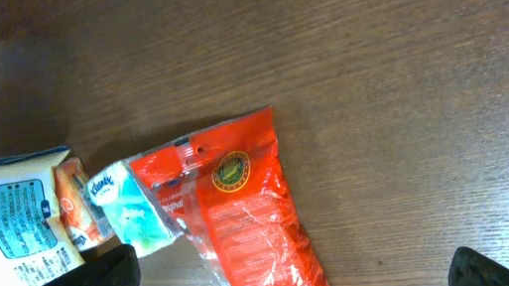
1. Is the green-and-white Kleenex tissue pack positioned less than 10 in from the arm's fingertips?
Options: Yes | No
Yes
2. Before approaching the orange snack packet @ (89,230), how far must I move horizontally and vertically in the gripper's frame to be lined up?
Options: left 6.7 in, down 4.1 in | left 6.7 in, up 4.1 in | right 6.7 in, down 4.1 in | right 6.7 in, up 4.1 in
left 6.7 in, down 4.1 in
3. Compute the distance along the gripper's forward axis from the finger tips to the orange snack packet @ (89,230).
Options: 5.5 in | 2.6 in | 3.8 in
5.5 in
